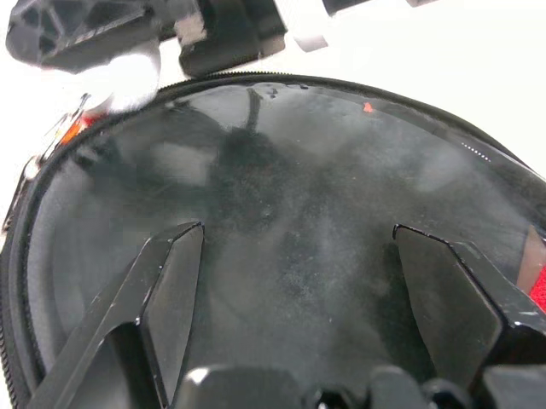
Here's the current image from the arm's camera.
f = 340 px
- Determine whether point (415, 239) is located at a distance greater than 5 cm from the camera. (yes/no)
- Yes.
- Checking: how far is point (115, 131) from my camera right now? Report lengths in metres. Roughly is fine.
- 0.13 m, roughly.
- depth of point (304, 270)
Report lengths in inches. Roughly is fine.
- I'd estimate 4 in.
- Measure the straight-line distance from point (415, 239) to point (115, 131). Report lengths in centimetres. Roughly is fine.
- It's about 12 cm.
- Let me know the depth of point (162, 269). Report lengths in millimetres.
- Around 68 mm.
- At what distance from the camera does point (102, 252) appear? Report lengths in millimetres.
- Looks like 98 mm.
